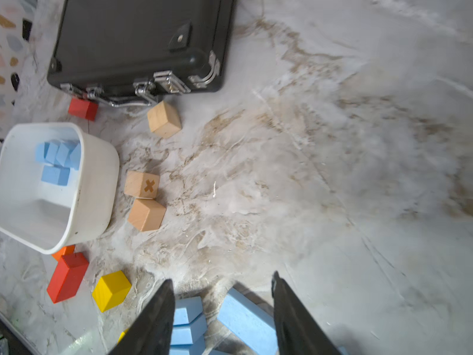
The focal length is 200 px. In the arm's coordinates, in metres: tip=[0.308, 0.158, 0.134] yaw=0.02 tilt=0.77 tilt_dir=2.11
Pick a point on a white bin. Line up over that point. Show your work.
White bin: pixel (50, 216)
Going straight down, the gripper lands at: (277, 252)
Gap right in the picture ≈ -0.402 m
Gap up in the picture ≈ 0.029 m
Picture right, in the arm's axes = (cos(yaw), sin(yaw)) = (cos(0.02), sin(0.02)) = (1.000, 0.020)
Picture up, in the arm's axes = (-sin(yaw), cos(yaw)) = (-0.020, 1.000)
Move = gap right × picture right + gap up × picture up = -0.402 × (1.000, 0.020) + 0.029 × (-0.020, 1.000) = (-0.403, 0.021) m
New position = tip + move = (0.308, 0.158) + (-0.403, 0.021) = (-0.095, 0.179) m
Distance to move = √((-0.403)² + 0.021²) = 0.404 m
Lined up before moving (within 0.02 m)? 0.404 ≥ 0.02, so no
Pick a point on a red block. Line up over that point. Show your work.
Red block: pixel (67, 276)
Going straight down, the gripper lands at: (277, 252)
Gap right in the picture ≈ -0.301 m
Gap up in the picture ≈ -0.052 m
Picture right, in the arm's axes = (cos(yaw), sin(yaw)) = (cos(0.02), sin(0.02)) = (1.000, 0.020)
Picture up, in the arm's axes = (-sin(yaw), cos(yaw)) = (-0.020, 1.000)
Move = gap right × picture right + gap up × picture up = -0.301 × (1.000, 0.020) + (-0.052) × (-0.020, 1.000) = (-0.300, -0.058) m
New position = tip + move = (0.308, 0.158) + (-0.300, -0.058) = (0.008, 0.100) m
Distance to move = √((-0.300)² + (-0.058)²) = 0.306 m
Lined up before moving (within 0.02 m)? 0.306 ≥ 0.02, so no
